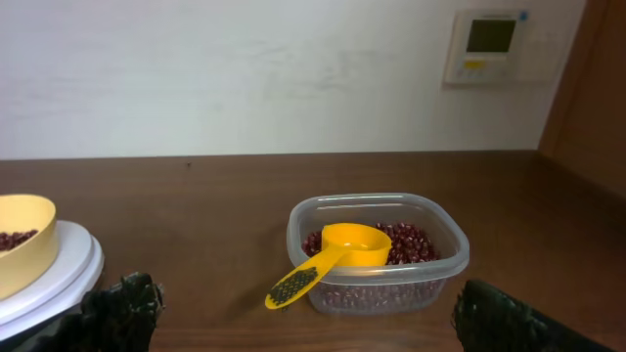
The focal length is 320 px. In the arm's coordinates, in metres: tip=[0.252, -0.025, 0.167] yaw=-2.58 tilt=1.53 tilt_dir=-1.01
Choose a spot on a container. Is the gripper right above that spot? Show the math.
Container: at (383, 297)
Where the gripper would land: below the image
Offset right in the image ~ 0.064 m
Offset up in the image ~ 0.131 m
Image right, in the arm's axes = (cos(yaw), sin(yaw)) = (cos(-2.58), sin(-2.58)) = (-0.846, -0.533)
Image up, in the arm's axes = (-sin(yaw), cos(yaw)) = (0.533, -0.846)
Move = offset right * image right + offset up * image up = 0.064 * (-0.846, -0.533) + 0.131 * (0.533, -0.846) = (0.016, -0.145) m
New position = tip + move = (0.252, -0.025) + (0.016, -0.145) = (0.268, -0.170) m
Distance to move = sqrt(0.016**2 + (-0.145)**2) = 0.146 m
Lined up (within 0.02 m)? 0.146 >= 0.02, so no
